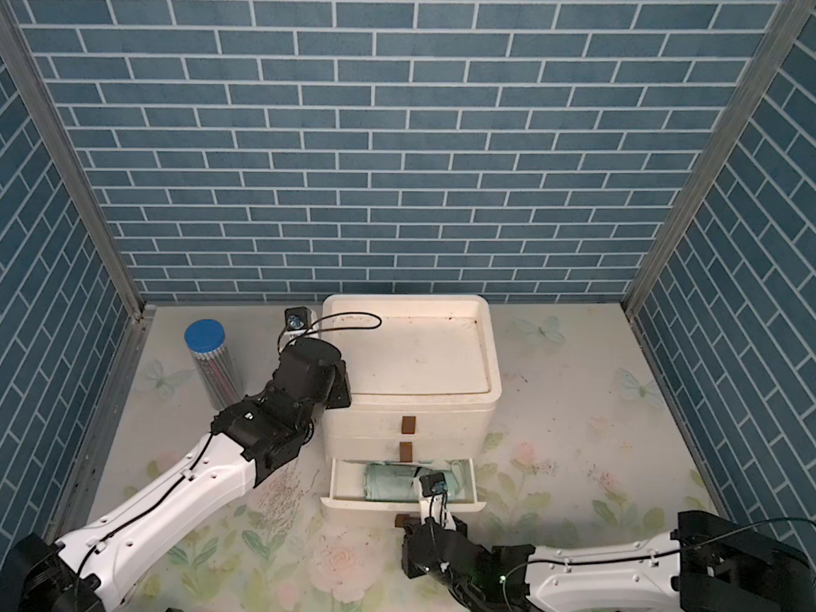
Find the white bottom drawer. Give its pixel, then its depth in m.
(349, 483), 0.942 m
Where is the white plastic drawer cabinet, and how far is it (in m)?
(423, 368), 0.814 m
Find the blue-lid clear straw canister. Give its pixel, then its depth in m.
(206, 337), 0.903 m
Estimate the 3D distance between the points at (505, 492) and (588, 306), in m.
0.56
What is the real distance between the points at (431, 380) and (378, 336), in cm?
11.9
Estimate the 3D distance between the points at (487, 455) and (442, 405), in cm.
28.2
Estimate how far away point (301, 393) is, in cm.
58.5
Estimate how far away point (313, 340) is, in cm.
62.5
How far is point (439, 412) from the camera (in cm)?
77.2
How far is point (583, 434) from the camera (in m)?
1.03
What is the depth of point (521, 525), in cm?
90.6
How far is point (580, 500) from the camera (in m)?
0.94
